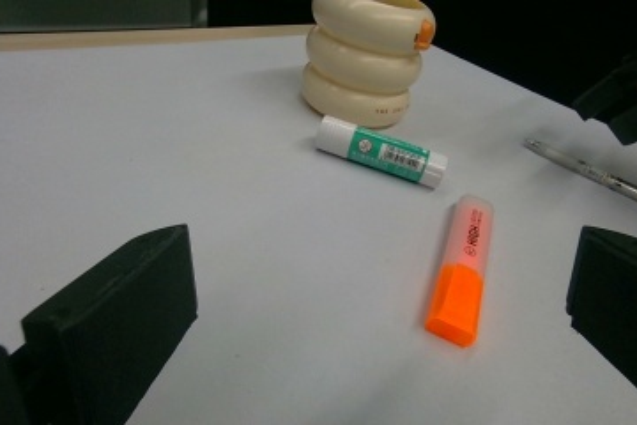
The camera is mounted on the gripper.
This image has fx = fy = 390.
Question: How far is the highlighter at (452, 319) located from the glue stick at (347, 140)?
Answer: 0.152 m

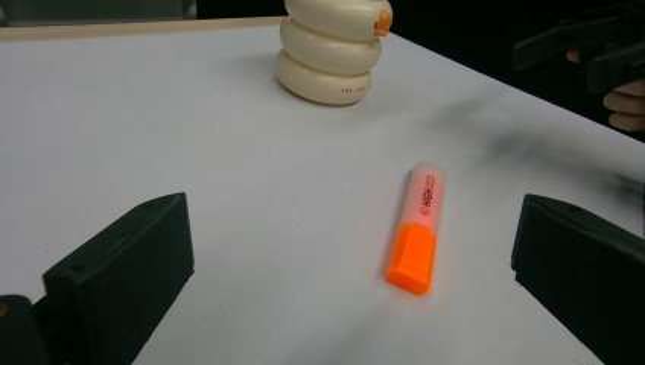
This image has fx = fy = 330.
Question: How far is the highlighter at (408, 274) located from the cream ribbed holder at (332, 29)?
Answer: 0.215 m

